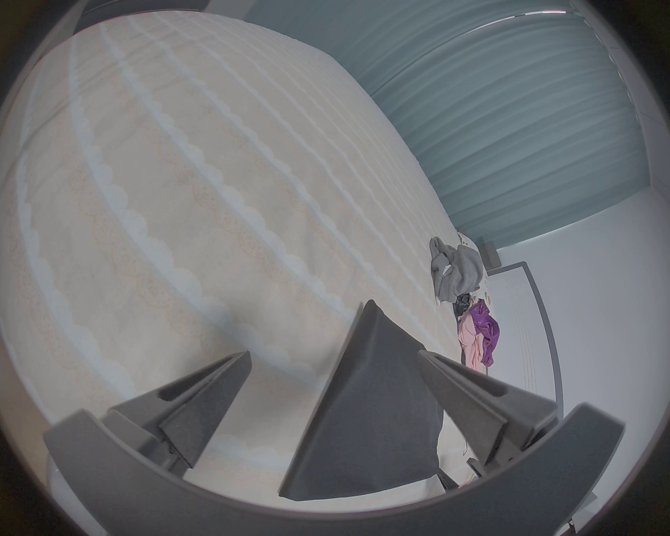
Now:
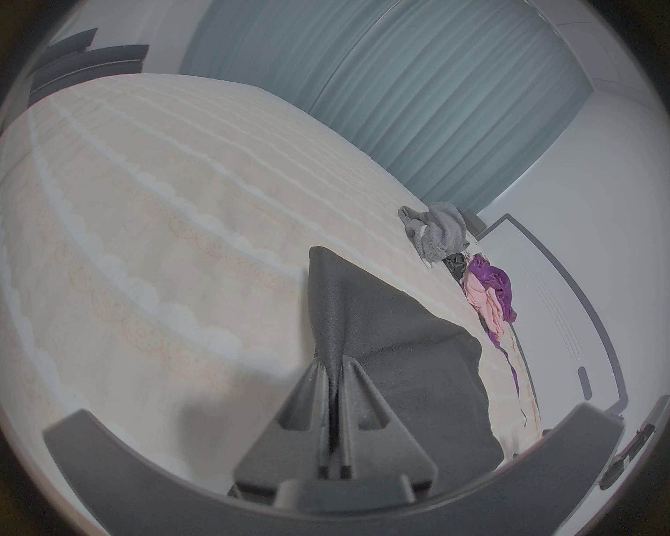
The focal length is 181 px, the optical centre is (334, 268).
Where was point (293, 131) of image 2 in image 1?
[360, 129]
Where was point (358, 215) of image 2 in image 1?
[400, 250]
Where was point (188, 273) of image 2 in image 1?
[283, 318]
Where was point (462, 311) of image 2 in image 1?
[450, 348]
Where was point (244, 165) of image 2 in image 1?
[321, 186]
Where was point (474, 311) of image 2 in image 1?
[459, 347]
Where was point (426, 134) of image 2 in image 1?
[479, 157]
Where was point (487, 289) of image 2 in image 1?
[477, 334]
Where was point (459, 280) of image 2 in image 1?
[458, 316]
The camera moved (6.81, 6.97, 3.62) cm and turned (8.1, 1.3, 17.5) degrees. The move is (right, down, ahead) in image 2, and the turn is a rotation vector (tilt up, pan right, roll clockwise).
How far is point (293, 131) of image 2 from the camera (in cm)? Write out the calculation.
Same point in image 1: (360, 129)
Lens distortion: too large to triangulate
Depth ~ 42.9 cm
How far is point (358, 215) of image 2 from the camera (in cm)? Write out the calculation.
Same point in image 1: (400, 250)
Lens distortion: small
Without the rotation = (400, 250) rotated by (-8.1, -1.3, -17.5) degrees = (390, 257)
Disparity in y = 257 - 215 = 42 px
Pixels from centre = 257 - 268 = -11 px
Depth = (focal length * move down - pixels from centre * move ahead) / disparity = (181 * 6.97 - (-11) * 3.62) / 42 = (1261.57 - (-39.82)) / 42 = 1301.39 / 42 = 31.0 cm
